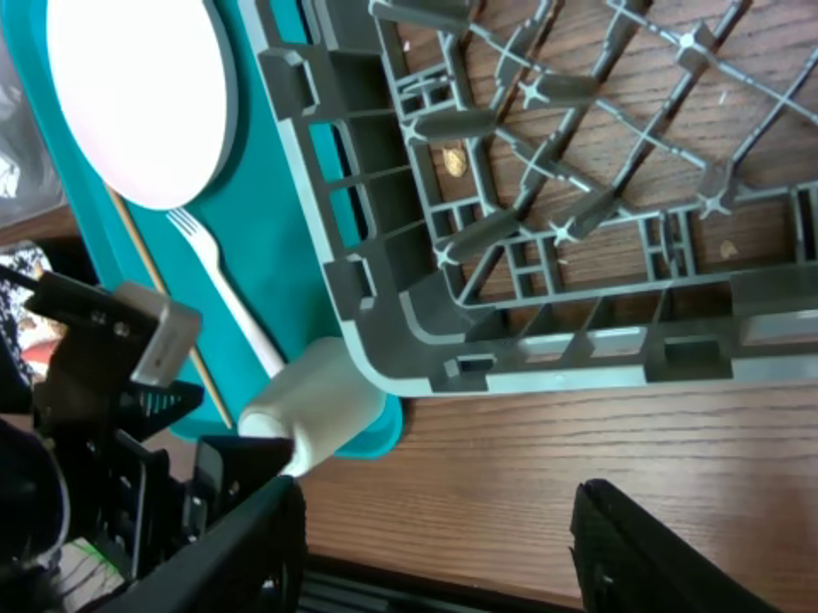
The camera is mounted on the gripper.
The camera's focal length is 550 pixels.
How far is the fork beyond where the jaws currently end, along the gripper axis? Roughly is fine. 342 millimetres
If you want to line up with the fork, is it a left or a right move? Left
